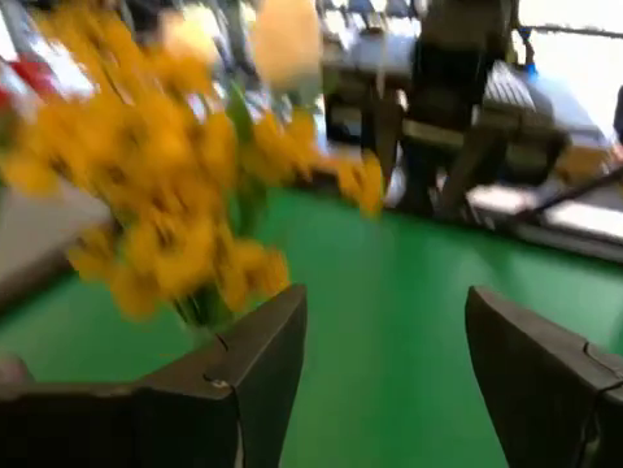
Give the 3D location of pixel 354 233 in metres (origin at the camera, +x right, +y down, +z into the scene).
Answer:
(0.069, -0.001, 0.656)

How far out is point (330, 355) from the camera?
45.2cm

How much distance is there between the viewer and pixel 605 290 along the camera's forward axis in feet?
1.80

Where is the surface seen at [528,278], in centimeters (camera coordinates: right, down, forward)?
(30.5, 6.3, 56.7)

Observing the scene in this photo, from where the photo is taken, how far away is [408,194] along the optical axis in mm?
684

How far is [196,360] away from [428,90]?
28.8 centimetres

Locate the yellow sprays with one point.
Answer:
(164, 195)

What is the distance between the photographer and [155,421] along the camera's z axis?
0.152 feet

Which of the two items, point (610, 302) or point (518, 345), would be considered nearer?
point (518, 345)

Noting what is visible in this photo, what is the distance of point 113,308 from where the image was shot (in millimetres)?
511

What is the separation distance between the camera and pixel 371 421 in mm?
385

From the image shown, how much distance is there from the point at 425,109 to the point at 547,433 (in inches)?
11.13

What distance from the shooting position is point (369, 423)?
1.257 feet

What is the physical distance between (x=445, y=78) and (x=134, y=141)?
221 millimetres

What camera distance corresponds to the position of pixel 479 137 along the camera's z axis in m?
0.29

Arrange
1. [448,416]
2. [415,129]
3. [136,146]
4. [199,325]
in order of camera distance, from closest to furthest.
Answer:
[136,146], [199,325], [415,129], [448,416]

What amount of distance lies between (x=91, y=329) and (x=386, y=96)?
0.40 m

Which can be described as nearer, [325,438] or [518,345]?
[518,345]
